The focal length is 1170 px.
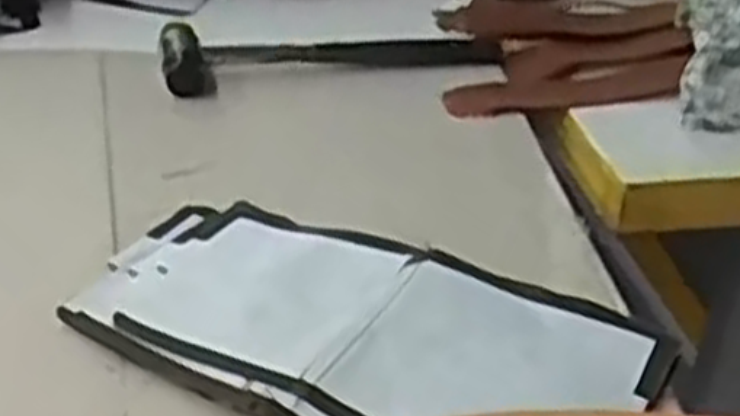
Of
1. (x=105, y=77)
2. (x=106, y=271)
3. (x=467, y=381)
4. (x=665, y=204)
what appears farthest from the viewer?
(x=105, y=77)

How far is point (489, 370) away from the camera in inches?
21.06

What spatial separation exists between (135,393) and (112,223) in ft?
0.49

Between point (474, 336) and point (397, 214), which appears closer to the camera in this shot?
point (474, 336)

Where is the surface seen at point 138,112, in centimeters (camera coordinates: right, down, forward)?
(-15.3, -6.3, 76.9)

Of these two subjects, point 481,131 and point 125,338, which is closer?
point 125,338

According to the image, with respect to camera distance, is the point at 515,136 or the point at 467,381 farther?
the point at 515,136

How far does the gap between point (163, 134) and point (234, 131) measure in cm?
4.7

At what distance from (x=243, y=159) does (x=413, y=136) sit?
0.11 metres

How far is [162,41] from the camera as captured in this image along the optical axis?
0.82 metres

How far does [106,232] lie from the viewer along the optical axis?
25.03 inches

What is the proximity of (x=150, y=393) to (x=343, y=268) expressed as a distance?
0.405 feet

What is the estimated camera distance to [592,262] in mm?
622

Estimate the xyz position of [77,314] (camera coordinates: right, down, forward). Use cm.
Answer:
(-14.3, 5.2, 56.1)

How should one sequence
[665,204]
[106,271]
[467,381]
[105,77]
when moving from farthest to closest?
[105,77], [665,204], [106,271], [467,381]

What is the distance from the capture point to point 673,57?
0.82 meters

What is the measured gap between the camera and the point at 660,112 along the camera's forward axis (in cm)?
74.7

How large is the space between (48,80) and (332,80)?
0.20 metres

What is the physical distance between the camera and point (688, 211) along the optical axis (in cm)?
70.6

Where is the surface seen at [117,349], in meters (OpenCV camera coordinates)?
(-0.120, 0.067, 0.546)

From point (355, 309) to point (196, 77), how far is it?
293mm

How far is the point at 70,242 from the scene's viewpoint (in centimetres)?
63.2

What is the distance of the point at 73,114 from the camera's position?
2.496 ft
